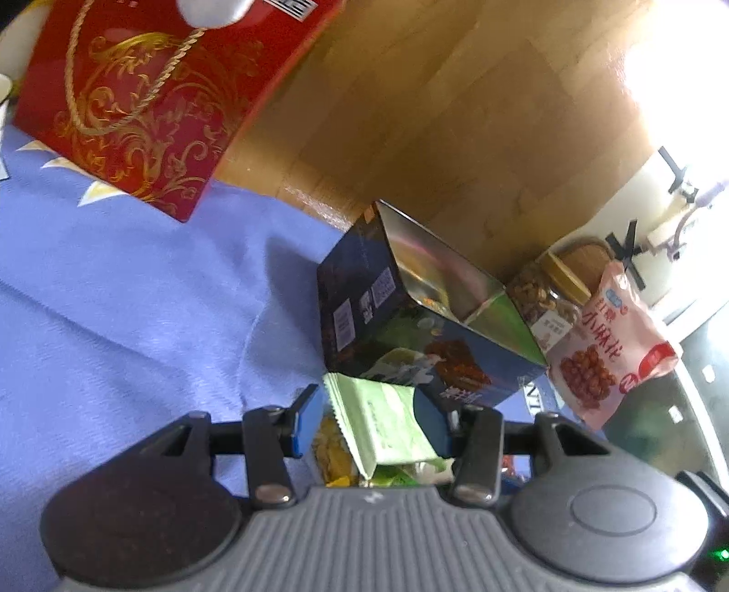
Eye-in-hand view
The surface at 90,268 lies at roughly 0.138 metres from the camera.
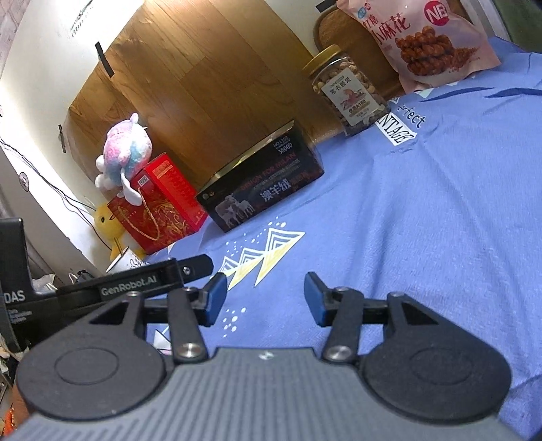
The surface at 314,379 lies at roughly 0.046 metres from the camera.
